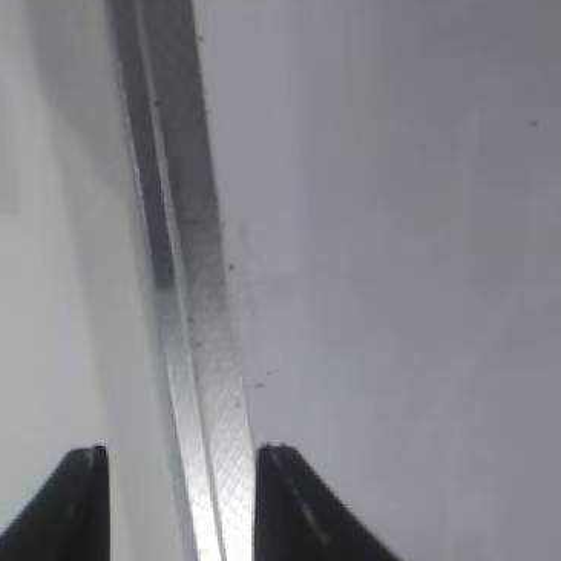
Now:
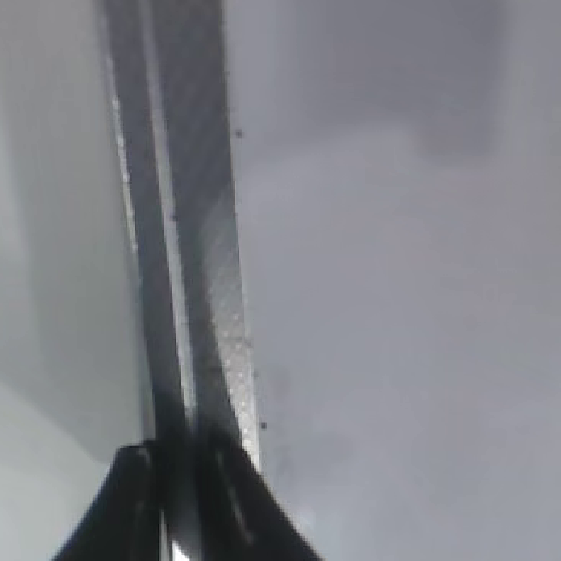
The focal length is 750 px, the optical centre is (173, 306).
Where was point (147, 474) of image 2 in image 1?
on the gripper
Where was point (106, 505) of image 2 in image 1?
on the gripper
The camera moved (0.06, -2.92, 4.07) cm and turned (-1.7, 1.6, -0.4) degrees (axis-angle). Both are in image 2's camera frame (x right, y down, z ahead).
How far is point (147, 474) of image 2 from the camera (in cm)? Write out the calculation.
Match in image 1: it moves with the camera, so can't triangulate
Estimated depth ~ 10.4 cm
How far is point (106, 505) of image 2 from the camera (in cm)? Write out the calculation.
Match in image 1: it moves with the camera, so can't triangulate
Estimated depth ~ 9.7 cm
